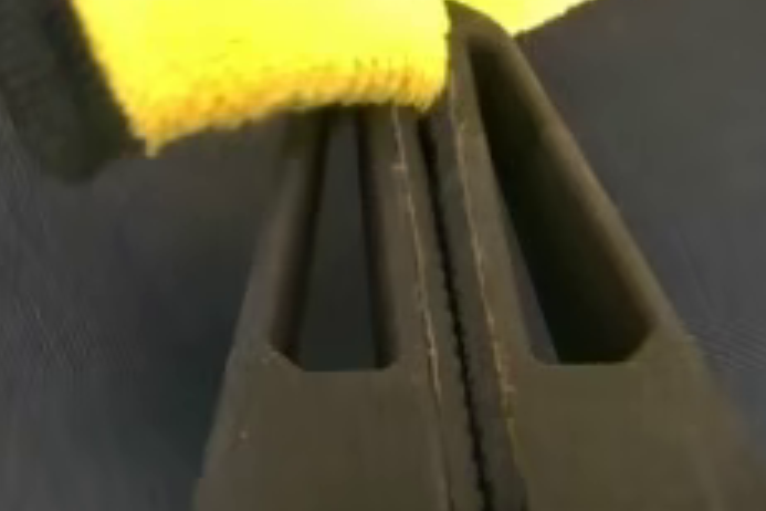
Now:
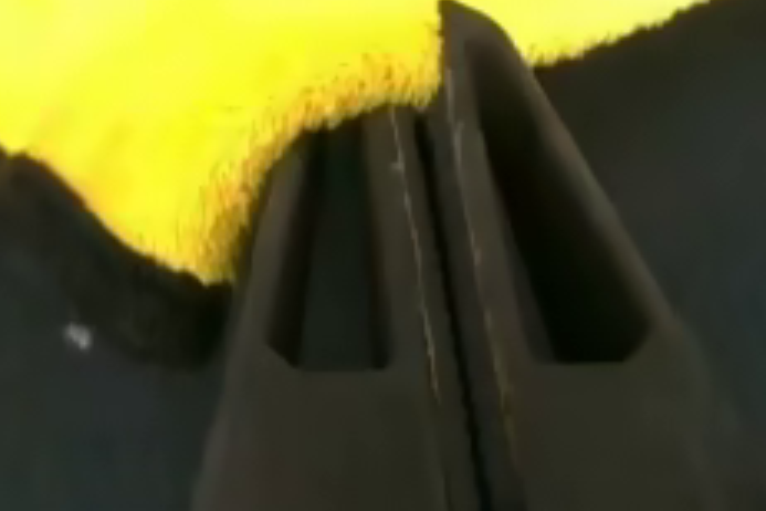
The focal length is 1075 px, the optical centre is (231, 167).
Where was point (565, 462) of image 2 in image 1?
on the gripper
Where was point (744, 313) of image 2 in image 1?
out of view
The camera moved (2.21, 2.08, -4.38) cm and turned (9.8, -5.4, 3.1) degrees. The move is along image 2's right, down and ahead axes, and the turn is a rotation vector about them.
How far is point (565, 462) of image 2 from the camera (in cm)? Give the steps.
In image 1: it moves with the camera, so can't triangulate
Depth by eye ≈ 7.8 cm
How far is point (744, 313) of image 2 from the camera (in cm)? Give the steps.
In image 1: out of view, so can't triangulate
Depth by eye ≈ 26.8 cm
